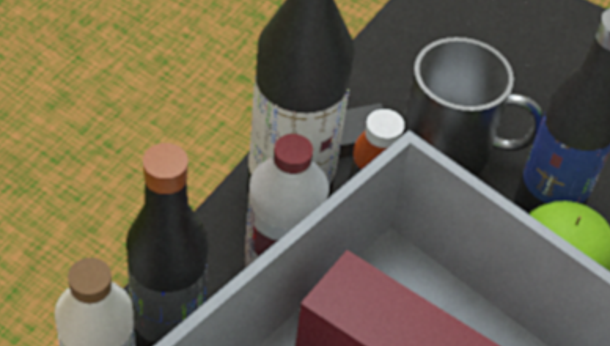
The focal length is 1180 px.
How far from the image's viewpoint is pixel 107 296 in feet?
2.688

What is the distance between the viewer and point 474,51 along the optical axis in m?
1.064

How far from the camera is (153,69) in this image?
208.6cm

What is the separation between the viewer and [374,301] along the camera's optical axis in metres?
0.885

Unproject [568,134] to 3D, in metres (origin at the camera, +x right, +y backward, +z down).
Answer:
(0.210, -0.962, -0.031)

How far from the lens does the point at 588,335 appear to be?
3.079 ft

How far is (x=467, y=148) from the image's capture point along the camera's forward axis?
1.049 m

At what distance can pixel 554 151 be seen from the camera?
3.230 ft

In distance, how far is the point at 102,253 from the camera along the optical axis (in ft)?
6.021
